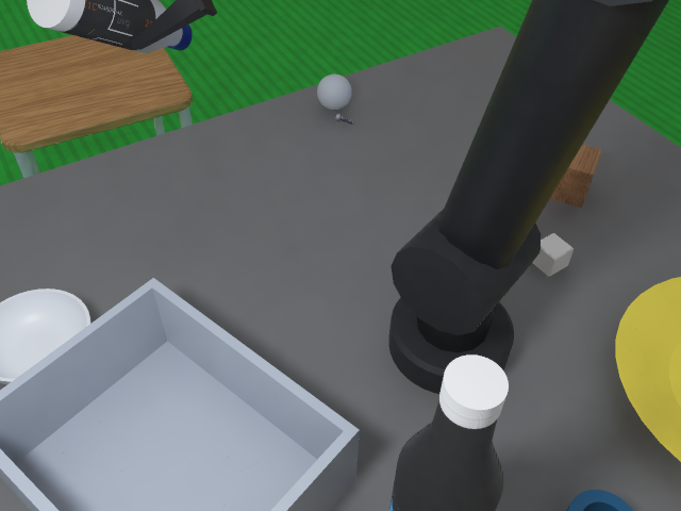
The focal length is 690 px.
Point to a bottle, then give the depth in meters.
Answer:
(455, 444), 0.337 meters

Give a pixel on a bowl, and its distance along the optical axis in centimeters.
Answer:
(36, 328), 62.0 centimeters

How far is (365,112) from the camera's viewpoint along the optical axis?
861 millimetres

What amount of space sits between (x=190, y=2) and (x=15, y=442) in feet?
1.275

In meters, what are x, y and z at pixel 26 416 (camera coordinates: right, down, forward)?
(-0.235, 0.120, 0.517)

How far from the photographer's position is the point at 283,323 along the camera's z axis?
63.4cm

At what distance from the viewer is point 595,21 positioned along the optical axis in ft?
1.089

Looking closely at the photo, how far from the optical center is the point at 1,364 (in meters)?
0.590

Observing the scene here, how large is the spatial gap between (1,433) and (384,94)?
0.594 metres

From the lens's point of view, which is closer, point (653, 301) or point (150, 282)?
point (150, 282)

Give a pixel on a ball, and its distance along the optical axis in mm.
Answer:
(334, 92), 831 mm

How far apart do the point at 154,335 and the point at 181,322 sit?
0.155 ft

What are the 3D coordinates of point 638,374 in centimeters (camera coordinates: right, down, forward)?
(25.1, 10.0, 58.3)

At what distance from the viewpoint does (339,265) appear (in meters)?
0.683

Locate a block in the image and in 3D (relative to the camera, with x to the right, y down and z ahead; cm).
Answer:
(553, 254), at (20.4, -0.1, 66.1)

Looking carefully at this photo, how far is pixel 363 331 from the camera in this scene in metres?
0.628

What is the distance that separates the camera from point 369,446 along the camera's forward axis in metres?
0.550

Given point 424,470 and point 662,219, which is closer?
point 424,470

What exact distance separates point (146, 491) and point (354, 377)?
189 millimetres

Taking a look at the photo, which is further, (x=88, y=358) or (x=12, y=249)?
(x=12, y=249)

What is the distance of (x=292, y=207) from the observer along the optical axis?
74.0 centimetres
